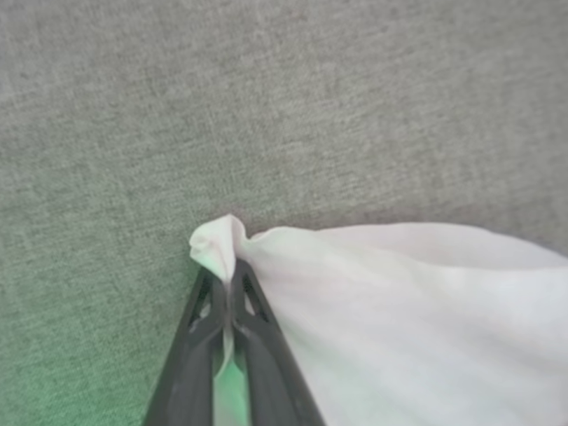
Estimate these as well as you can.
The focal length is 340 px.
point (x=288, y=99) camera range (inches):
4
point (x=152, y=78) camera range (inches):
4
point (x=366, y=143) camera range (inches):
4
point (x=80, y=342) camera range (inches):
4
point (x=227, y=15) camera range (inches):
4
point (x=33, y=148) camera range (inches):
4
